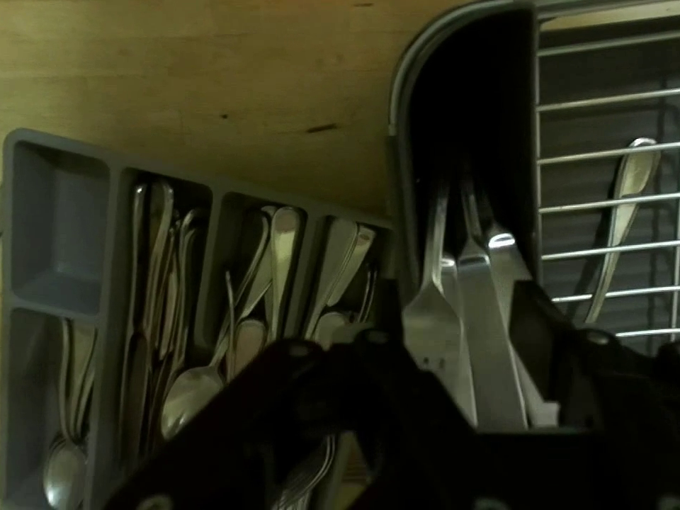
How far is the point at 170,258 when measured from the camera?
1.208 ft

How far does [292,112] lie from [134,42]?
0.11 meters

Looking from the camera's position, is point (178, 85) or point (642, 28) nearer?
point (642, 28)

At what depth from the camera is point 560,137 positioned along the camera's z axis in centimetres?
30.8

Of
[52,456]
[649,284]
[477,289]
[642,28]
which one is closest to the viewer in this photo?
[477,289]

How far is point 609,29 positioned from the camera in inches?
11.54

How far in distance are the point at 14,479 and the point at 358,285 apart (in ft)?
1.02

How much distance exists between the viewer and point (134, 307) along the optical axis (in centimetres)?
38.1

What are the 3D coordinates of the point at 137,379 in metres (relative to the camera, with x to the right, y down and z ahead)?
(-0.156, 0.096, 0.406)

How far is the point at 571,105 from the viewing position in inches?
11.78

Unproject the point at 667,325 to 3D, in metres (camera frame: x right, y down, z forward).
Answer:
(0.217, 0.047, 0.338)

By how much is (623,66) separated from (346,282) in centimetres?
21.9

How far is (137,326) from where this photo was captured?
0.39m

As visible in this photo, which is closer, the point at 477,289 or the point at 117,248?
the point at 477,289

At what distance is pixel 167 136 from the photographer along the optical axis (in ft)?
1.19

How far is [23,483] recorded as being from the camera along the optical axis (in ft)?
1.40

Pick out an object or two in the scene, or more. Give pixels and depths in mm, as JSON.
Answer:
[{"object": "knife", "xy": [489, 333], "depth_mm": 200}, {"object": "fork", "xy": [429, 319], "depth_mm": 195}]

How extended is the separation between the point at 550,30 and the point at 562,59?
1.8 cm
